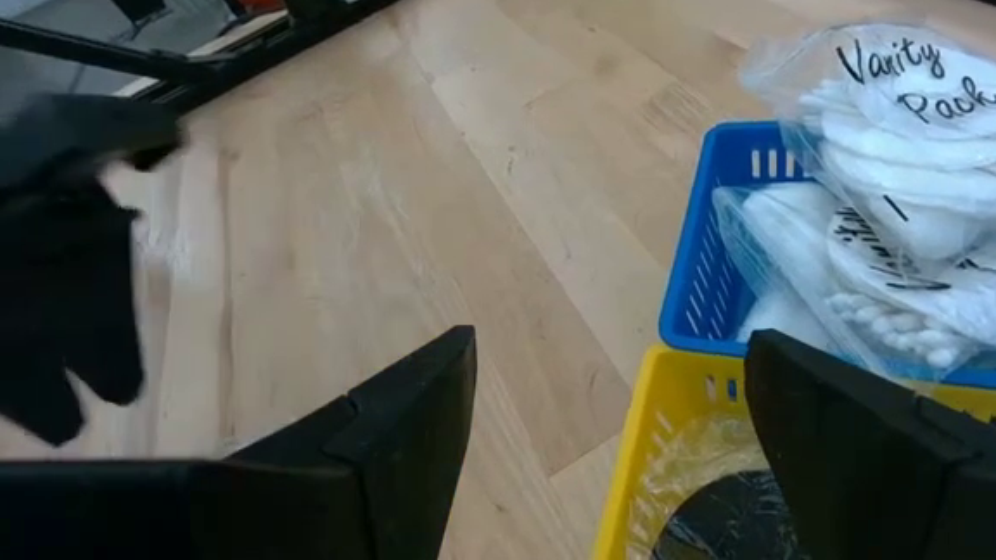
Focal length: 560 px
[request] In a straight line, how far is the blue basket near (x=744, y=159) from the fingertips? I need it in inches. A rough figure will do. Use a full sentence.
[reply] Measured from the fingertips, the blue basket near (x=744, y=159) is 6 inches away.
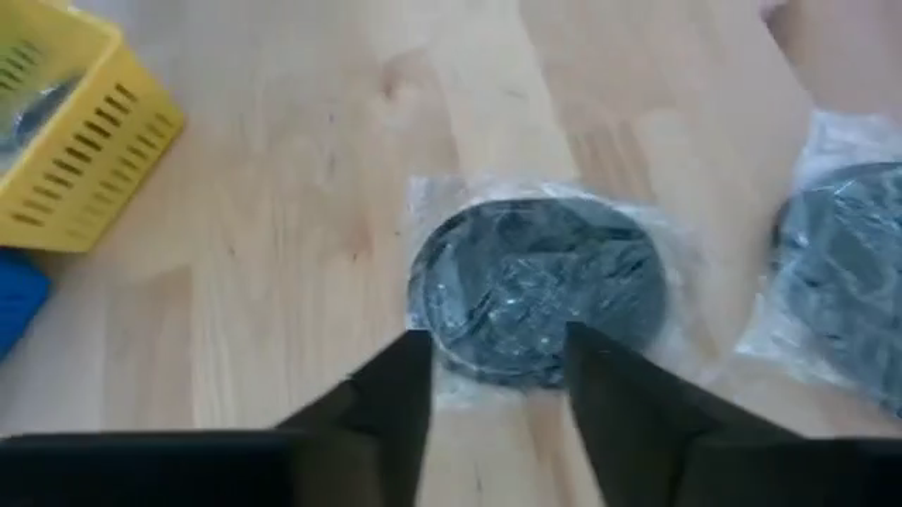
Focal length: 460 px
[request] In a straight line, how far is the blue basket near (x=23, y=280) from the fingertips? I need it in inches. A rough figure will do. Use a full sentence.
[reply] Measured from the fingertips, the blue basket near (x=23, y=280) is 9 inches away.
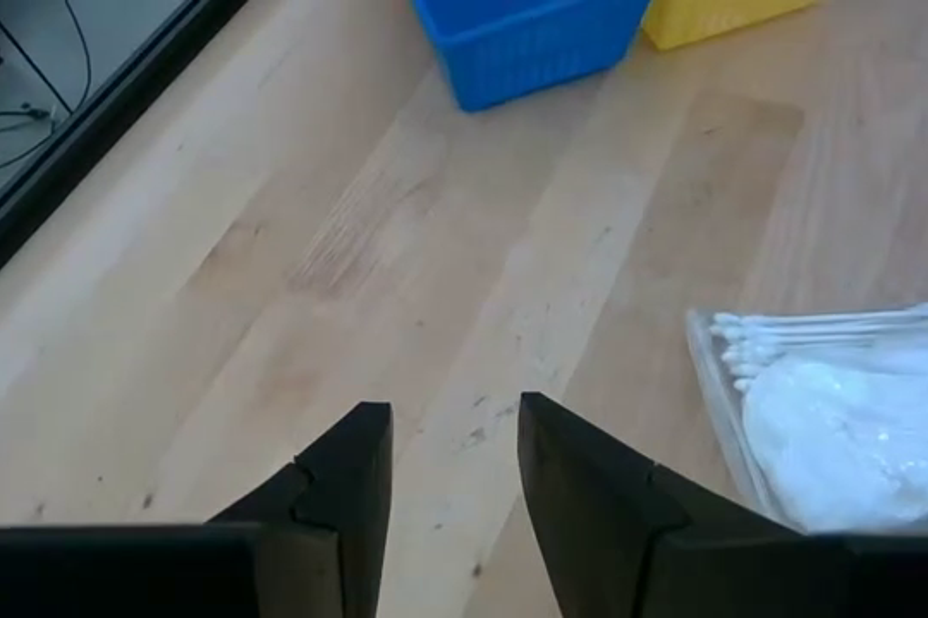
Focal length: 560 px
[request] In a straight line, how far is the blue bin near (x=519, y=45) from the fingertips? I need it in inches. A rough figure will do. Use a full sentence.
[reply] Measured from the fingertips, the blue bin is 8 inches away.
